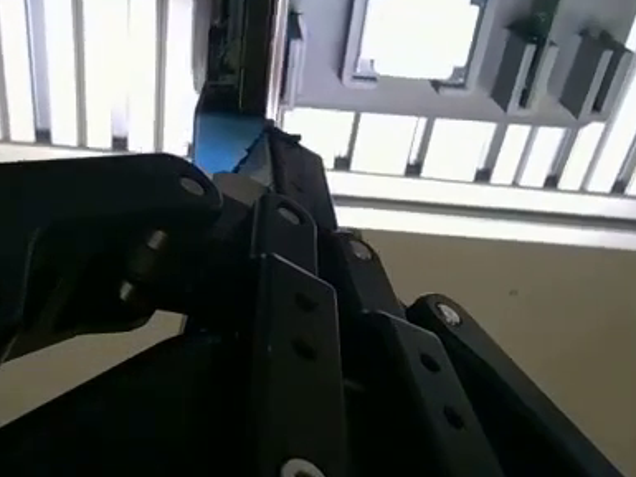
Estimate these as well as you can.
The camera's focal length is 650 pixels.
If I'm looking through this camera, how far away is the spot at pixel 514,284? 147.1 cm
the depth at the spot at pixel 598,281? 147.6 cm
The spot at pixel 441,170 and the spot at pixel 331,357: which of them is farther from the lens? the spot at pixel 441,170
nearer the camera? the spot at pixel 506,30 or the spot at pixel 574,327 the spot at pixel 506,30
